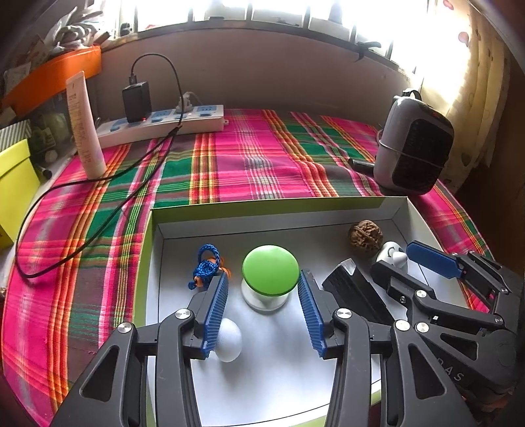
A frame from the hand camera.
In image terms, the vertical direction the grey fan heater near 413,148 must move to reach the white box lid near 277,218 is down.
Carrying the grey fan heater near 413,148 to the green-topped white knob near 270,271 means a horizontal move to the left in the frame.
The walnut near 365,236 reaches the green-topped white knob near 270,271 after moving, by the camera's directions, 8 centimeters left, 2 centimeters down and 3 centimeters back.
Against the green-topped white knob near 270,271, in depth from the camera, the grey fan heater near 413,148 is farther.
Taking the walnut near 365,236 as reference, the white box lid near 277,218 appears on the left side in the photo.
The horizontal direction the green-topped white knob near 270,271 must move in the image to reach the panda toy near 392,255 is right.
